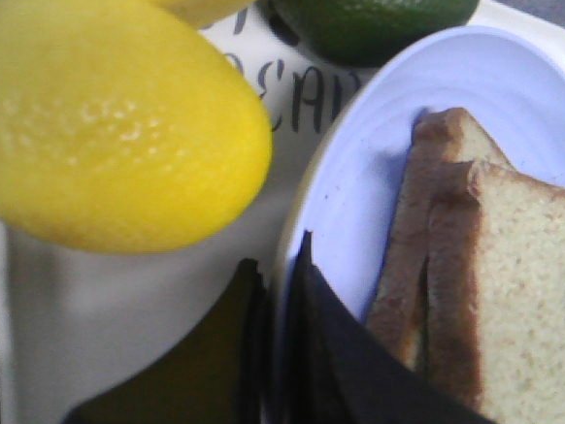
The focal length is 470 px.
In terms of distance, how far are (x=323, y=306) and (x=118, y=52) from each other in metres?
0.060

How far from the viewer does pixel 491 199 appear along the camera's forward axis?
0.530 ft

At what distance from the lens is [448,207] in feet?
0.540

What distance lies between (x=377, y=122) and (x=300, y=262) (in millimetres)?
87

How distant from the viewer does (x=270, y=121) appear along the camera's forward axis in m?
0.181

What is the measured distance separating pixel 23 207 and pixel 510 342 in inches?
5.58

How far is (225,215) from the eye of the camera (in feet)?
0.334

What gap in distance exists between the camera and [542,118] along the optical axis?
21.8cm

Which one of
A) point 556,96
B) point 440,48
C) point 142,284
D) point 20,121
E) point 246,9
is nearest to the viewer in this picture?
point 20,121

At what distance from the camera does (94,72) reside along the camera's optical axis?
79 mm

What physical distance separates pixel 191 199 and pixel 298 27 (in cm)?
10.6

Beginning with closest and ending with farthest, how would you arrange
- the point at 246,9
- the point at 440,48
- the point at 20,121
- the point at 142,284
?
the point at 20,121 → the point at 142,284 → the point at 440,48 → the point at 246,9

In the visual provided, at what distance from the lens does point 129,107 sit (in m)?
0.080

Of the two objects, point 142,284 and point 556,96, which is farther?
point 556,96

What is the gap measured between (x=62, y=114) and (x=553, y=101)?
20.6cm

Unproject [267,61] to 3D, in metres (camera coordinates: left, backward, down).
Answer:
(0.006, -0.185, -0.059)

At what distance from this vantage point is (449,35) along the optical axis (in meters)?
0.158

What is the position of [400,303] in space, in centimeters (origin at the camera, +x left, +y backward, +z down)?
(-4.1, -16.7, 3.1)

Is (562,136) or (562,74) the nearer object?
(562,74)

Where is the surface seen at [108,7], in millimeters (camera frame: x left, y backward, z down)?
(32, -85, -37)

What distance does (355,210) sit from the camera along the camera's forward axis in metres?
0.182

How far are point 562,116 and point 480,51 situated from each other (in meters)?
0.067

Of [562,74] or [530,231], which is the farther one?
[562,74]
